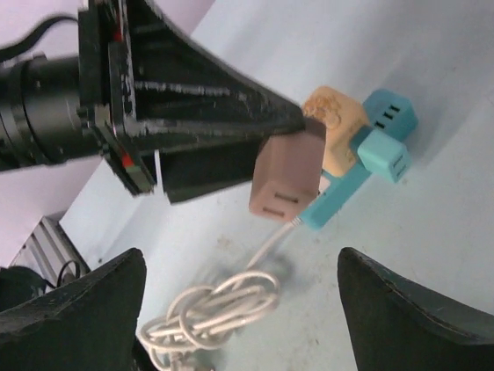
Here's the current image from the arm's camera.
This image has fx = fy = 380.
Prompt: Panning which way, left or right, would carry the teal block at (384, 156) out of view before it ever reaches the centre?
Response: left

Prompt: For a grab at the centre of this view, which way would the grab be too far relative to the teal block at (384, 156), left or right?
Response: left

